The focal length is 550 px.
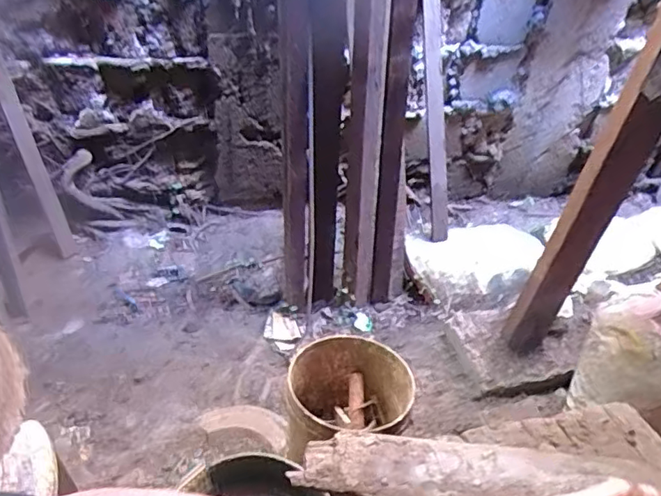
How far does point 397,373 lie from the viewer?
0.89 metres

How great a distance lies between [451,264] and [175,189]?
983mm

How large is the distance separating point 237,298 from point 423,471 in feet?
4.06

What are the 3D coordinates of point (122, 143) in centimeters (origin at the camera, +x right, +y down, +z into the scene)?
(-68.1, -34.3, 179.9)

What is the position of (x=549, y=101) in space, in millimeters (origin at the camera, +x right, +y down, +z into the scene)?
(759, -509, 1942)

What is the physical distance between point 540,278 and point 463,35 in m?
0.86

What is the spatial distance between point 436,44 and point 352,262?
71.3cm

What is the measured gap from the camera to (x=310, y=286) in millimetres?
1699

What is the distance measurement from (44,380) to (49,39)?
3.061 ft

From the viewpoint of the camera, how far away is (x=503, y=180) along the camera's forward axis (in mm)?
2160

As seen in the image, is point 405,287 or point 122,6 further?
point 405,287

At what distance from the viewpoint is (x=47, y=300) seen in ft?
5.60

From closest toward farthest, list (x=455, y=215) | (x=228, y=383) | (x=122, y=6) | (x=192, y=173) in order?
(x=228, y=383)
(x=122, y=6)
(x=192, y=173)
(x=455, y=215)

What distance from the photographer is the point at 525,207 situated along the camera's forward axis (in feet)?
7.41

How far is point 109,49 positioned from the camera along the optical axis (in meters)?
1.61

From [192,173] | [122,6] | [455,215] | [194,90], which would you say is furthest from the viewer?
[455,215]

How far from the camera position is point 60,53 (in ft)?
5.14

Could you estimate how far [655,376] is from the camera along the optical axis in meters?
1.17

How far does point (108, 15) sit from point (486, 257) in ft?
4.22

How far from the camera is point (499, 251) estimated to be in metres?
1.72

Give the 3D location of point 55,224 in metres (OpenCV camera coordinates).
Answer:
(-0.918, -0.078, 1.830)

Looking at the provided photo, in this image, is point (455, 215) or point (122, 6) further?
point (455, 215)

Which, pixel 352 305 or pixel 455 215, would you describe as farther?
pixel 455 215
